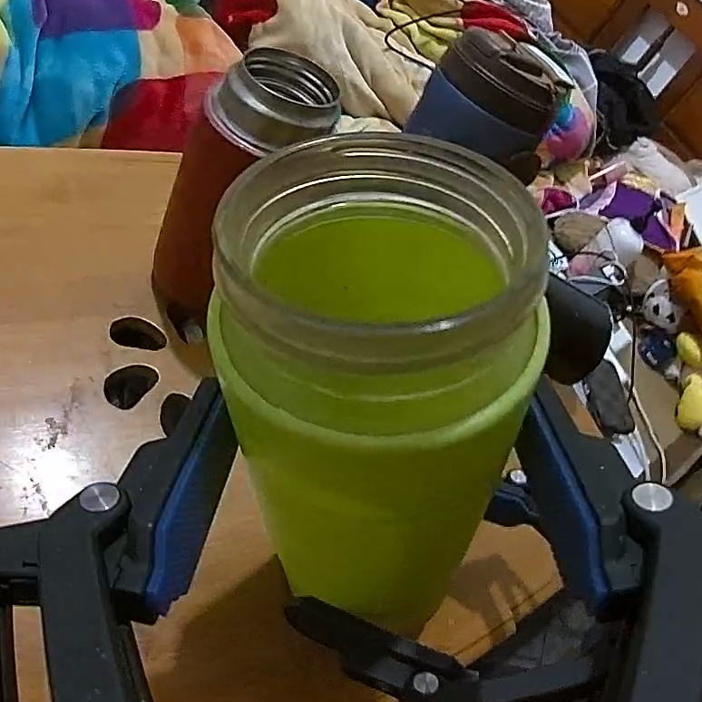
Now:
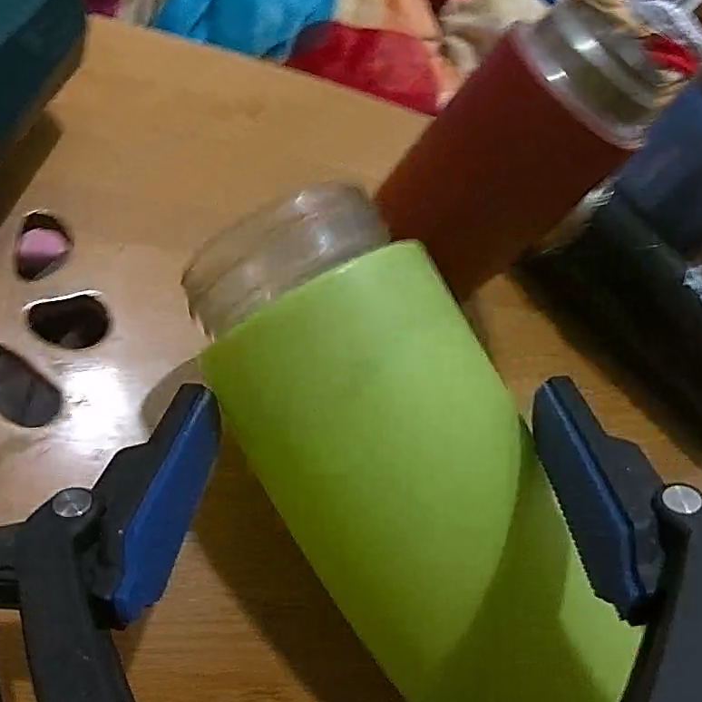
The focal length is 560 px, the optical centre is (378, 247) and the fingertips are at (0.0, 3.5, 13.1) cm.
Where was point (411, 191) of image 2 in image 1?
[170, 238]
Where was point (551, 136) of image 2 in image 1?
[240, 173]
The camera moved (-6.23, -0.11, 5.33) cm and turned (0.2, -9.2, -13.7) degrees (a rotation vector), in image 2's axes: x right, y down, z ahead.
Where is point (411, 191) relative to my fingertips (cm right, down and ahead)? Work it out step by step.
In image 1: (170, 238)
Lens distortion: too large to triangulate
Depth by eye ~ 20.5 cm
Right of the camera = (x - centre x) * depth / focal length = (411 - 378) * 20.5 / 560 = 1.2 cm
Down from the camera = (y - centre y) * depth / focal length = (191 - 247) * 20.5 / 560 = -2.0 cm
From the fingertips = (right, down, depth) - fingertips = (1.2, -2.0, 20.5) - (0.0, 3.5, 13.1) = (1.2, -5.5, 7.4) cm
Would the fingertips close on that exact spot? no
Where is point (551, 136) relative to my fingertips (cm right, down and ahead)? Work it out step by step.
In image 1: (240, 173)
Lens distortion: small
Without the rotation = (240, 173) rotated by (-0.2, 9.2, 13.7) degrees = (352, 157)
Parallax in x = 352 - 551 = -199 px
Pixels from centre = 352 - 378 = -26 px
Depth = (focal length * move right - pixels from centre * move ahead) / parallax = (560 * (-6.23) - (-26) * 5.33) / (-199) = (-3488.8 - (-138.58)) / (-199) = -3350.22 / (-199) = 16.8 cm
Right of the camera ~ 5.5 cm
Down from the camera ~ -3.5 cm
From the fingertips = (right, down, depth) - fingertips = (5.5, -3.5, 16.8) - (0.0, 3.5, 13.1) = (5.5, -7.0, 3.7) cm
Would the fingertips close on that exact spot? no
